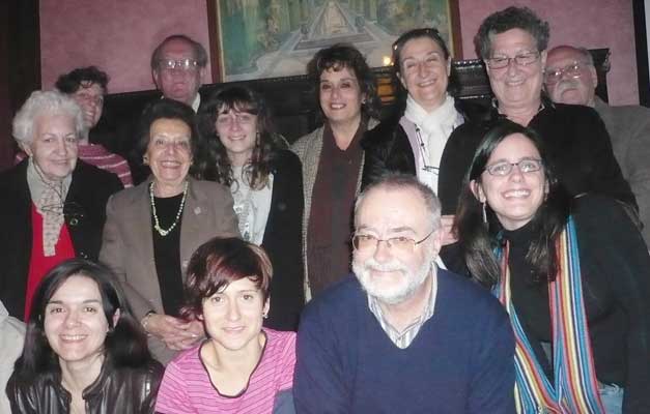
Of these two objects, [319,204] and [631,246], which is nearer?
[631,246]

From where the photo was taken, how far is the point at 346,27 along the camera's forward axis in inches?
201

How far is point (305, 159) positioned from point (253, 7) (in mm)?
2443

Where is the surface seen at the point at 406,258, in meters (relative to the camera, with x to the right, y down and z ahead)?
(0.25, 0.16, 1.93)

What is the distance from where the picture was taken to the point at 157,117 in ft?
9.59

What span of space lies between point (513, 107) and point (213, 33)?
3.29 m

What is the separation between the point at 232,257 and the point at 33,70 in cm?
438

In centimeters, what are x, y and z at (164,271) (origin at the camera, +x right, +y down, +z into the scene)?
(-69, 28, 273)

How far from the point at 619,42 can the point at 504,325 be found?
3.64m

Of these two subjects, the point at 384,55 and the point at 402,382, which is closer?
the point at 402,382

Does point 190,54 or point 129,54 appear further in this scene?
point 129,54

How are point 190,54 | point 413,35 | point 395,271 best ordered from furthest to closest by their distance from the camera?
point 190,54 → point 413,35 → point 395,271

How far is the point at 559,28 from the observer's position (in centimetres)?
489

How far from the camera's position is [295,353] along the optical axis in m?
2.15

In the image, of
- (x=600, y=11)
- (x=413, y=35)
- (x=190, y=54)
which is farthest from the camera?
(x=600, y=11)

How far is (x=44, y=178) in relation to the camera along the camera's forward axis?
3045mm

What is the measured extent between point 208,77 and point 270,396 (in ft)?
12.5

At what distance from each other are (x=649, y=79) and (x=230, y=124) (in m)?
3.14

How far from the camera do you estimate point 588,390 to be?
2.10m

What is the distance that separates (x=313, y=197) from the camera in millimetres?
3246

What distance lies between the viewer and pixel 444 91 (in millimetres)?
2980

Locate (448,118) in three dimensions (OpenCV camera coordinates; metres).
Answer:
(0.57, -0.41, 2.97)

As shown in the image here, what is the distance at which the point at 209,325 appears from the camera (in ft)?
7.00
